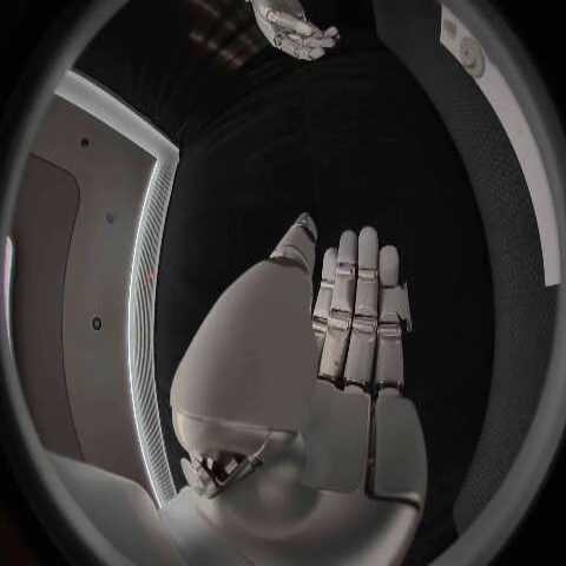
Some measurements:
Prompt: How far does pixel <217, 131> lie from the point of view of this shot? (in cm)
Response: 102.1 centimetres

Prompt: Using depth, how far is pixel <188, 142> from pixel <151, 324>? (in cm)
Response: 144.0 centimetres

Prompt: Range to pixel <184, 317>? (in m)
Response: 0.792 metres

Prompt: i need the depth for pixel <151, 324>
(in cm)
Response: 85.3 centimetres

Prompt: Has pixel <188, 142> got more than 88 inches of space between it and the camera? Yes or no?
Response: no

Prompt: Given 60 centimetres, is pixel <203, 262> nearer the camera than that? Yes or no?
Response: no

